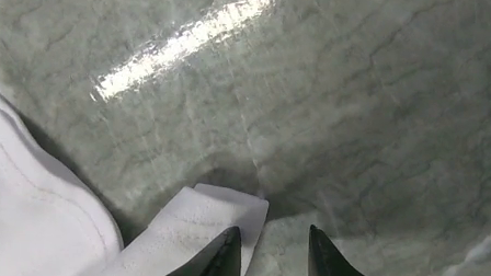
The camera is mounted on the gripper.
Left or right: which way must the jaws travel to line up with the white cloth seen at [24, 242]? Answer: Left.
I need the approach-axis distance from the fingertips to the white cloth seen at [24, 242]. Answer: About 0.8 inches.
